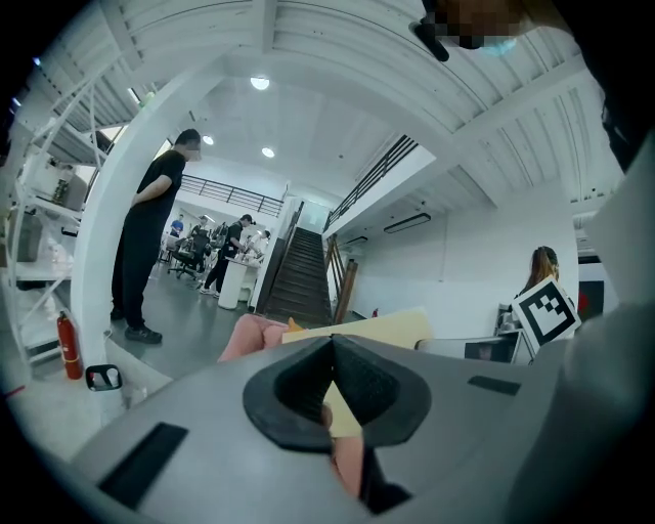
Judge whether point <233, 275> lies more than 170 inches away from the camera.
No
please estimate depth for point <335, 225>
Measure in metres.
4.993
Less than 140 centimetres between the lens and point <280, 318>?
No
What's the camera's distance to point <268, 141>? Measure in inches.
185.4
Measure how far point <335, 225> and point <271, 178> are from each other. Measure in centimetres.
394.0
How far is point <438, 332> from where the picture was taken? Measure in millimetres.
2072
